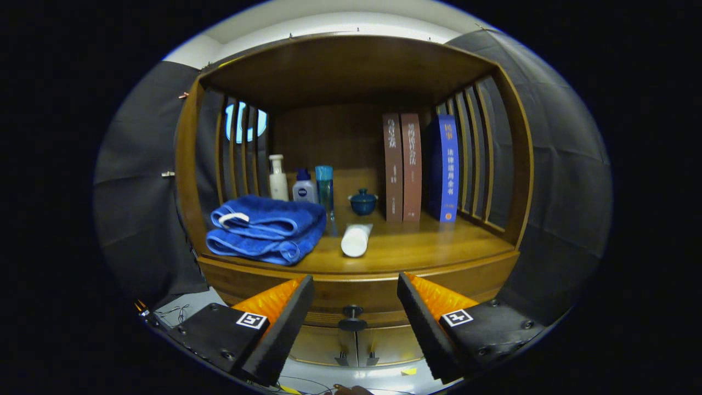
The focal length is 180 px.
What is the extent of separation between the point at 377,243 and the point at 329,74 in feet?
1.272

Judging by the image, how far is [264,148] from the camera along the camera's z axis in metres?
0.472

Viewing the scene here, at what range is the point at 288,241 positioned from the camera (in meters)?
0.232

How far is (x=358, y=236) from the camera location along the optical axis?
0.782 feet

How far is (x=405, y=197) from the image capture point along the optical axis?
0.373 metres

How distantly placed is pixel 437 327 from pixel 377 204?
46.0 cm

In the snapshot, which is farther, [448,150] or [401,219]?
[401,219]

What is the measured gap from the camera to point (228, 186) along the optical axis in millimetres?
320

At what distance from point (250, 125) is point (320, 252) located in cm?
43.0

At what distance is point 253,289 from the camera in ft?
0.666

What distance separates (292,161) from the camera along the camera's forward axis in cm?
52.0

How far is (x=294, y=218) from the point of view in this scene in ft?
0.810

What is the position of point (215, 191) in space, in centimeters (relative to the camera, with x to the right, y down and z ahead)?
(-83.0, -9.0, 83.4)

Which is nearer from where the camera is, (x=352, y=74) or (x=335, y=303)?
(x=335, y=303)

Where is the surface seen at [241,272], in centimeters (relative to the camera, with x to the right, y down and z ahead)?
(-15.8, 10.8, 19.6)

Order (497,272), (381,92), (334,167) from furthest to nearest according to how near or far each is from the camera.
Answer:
(334,167) → (381,92) → (497,272)

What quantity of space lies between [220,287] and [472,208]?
528 mm

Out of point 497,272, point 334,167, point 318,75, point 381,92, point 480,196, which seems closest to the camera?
point 497,272

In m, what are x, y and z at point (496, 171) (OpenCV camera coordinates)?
(0.697, -0.189, 0.666)

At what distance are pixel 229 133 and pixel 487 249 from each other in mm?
572

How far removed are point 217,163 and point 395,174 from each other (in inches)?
14.36

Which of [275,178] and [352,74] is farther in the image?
[275,178]

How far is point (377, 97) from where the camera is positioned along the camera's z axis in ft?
1.377
